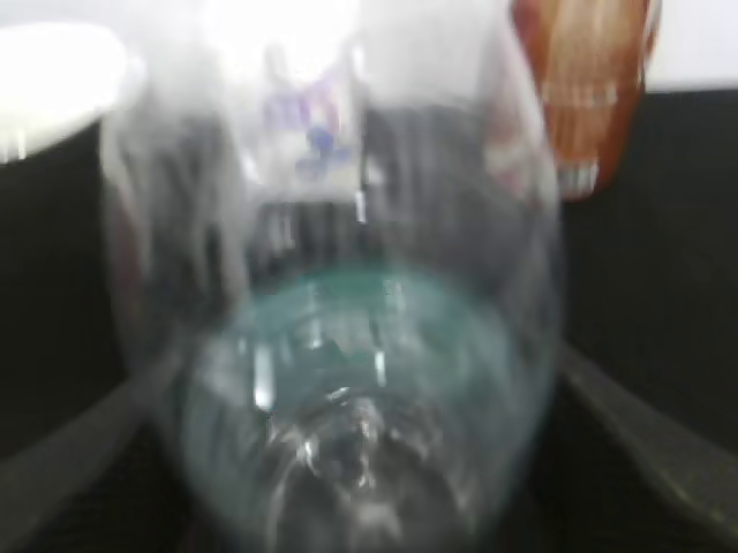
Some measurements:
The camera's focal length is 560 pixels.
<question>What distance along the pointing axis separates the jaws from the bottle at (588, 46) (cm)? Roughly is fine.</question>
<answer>10 centimeters</answer>
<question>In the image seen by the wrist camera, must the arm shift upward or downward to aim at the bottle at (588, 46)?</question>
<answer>Up</answer>
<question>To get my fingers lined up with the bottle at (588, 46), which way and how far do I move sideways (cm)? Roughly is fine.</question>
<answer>8 centimeters to the right</answer>
